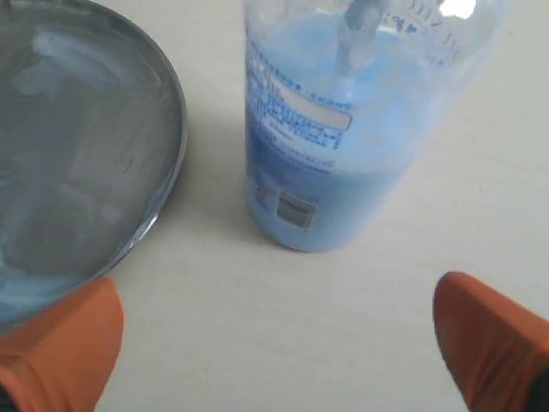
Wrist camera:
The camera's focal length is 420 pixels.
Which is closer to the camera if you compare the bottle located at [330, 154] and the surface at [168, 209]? bottle located at [330, 154]
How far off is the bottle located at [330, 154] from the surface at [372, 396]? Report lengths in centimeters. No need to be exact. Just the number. 9
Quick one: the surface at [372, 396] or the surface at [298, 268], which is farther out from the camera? surface at [298, 268]
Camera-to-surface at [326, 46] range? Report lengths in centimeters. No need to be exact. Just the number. 13
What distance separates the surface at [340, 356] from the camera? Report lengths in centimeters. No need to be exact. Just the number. 24
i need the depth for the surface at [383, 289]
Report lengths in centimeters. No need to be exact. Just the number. 26
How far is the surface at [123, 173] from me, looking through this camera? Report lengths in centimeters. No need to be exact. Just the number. 28
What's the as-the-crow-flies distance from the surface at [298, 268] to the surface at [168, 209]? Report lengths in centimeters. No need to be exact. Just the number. 9
